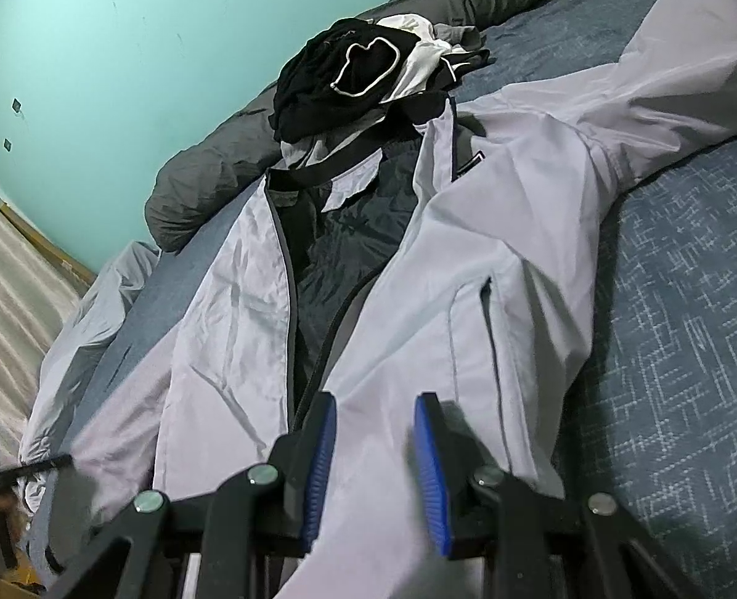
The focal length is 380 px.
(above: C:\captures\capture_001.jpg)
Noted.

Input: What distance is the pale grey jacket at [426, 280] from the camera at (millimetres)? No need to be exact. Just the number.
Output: 194
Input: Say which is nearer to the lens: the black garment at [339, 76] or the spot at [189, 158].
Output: black garment at [339, 76]
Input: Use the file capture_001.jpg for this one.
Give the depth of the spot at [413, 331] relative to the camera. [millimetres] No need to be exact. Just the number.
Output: 169
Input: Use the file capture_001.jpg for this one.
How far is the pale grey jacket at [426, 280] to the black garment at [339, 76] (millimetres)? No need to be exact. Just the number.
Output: 533
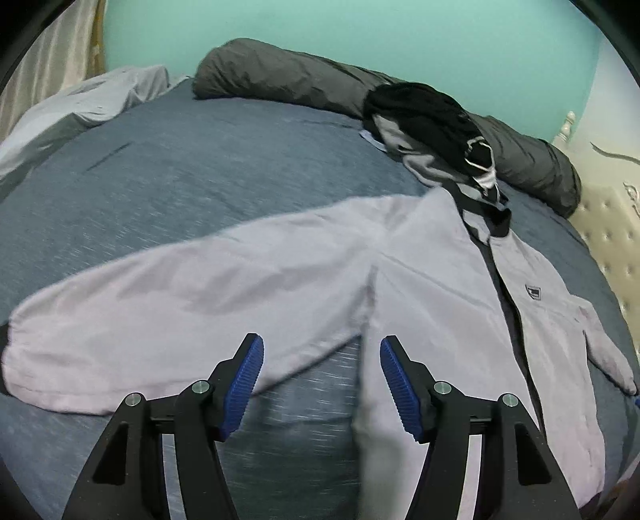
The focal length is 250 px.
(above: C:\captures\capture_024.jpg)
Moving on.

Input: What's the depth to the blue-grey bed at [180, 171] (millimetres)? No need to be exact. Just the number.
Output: 333
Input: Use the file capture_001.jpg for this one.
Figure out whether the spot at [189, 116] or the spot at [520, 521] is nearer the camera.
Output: spot at [520, 521]
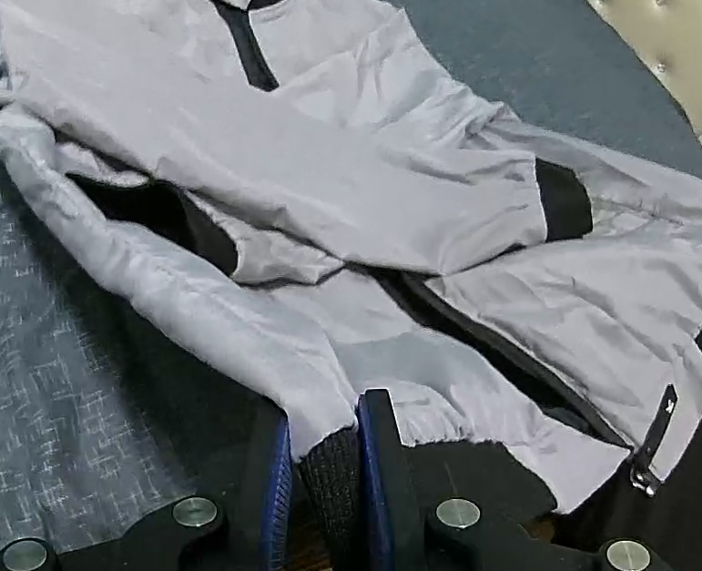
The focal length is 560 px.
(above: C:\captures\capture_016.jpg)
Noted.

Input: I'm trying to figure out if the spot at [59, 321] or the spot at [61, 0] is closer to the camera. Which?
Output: spot at [59, 321]
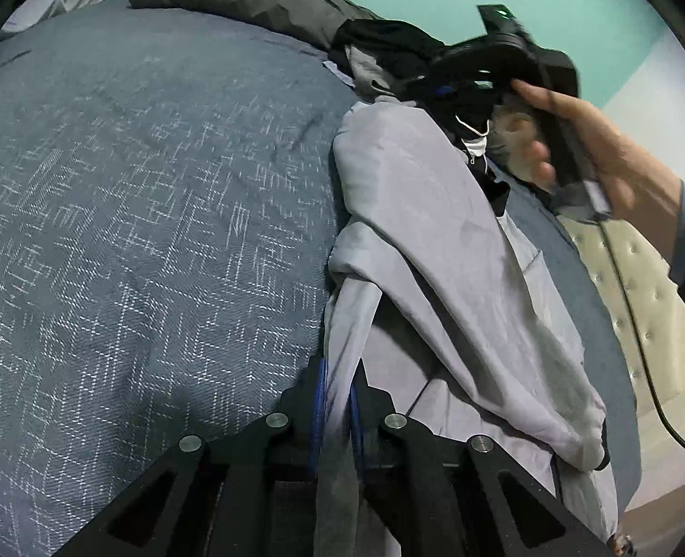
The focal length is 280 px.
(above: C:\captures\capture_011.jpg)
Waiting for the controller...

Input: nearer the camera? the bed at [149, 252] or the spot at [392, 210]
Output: bed at [149, 252]
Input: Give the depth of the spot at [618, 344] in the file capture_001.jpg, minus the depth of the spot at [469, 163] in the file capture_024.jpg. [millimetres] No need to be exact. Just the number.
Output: -335
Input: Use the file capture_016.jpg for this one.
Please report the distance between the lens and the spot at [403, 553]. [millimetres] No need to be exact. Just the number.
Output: 75
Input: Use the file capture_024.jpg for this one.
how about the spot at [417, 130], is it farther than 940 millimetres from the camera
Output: no
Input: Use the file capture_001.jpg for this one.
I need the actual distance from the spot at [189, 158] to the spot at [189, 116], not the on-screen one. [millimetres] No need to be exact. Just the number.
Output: 255
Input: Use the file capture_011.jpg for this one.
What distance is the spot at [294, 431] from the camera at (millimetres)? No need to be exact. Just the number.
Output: 71
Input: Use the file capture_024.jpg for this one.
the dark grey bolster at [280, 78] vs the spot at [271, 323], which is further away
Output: dark grey bolster at [280, 78]
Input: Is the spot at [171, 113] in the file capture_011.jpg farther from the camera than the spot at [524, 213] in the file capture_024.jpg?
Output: no
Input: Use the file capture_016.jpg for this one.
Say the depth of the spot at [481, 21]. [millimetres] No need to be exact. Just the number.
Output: 783
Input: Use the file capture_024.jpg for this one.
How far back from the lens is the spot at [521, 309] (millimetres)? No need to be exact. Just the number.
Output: 274
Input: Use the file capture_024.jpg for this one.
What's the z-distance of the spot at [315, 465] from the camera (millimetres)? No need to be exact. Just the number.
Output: 147
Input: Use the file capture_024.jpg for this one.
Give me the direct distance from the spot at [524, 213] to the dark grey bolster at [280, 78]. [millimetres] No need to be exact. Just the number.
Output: 909
